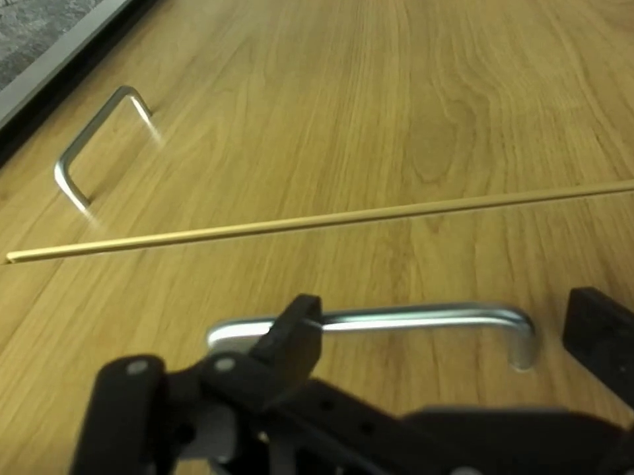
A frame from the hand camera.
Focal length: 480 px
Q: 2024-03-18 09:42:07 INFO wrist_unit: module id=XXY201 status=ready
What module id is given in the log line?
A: XXY201
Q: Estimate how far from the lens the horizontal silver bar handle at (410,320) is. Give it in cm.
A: Roughly 15.7 centimeters.
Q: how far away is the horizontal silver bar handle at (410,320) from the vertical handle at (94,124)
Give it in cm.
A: Roughly 25.4 centimeters.
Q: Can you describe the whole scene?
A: Two wood-grain panels, separated by a thin light-coloured edge, fill most of the view, each with a curved silver bar handle. Black gripper parts appear at the bottom and right, close to the nearer handle. A dark gap, a grey strip and a mottled grey surface show in the top left corner.
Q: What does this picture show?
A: A black gripper is in front of wood-grain cabinet fronts that have silver bar handles.
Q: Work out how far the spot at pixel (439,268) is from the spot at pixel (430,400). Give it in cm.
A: Roughly 5.8 centimeters.
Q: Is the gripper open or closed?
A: The gripper is open, with a wide gap between its fingers.
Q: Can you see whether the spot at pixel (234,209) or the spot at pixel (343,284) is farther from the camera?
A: The spot at pixel (234,209).
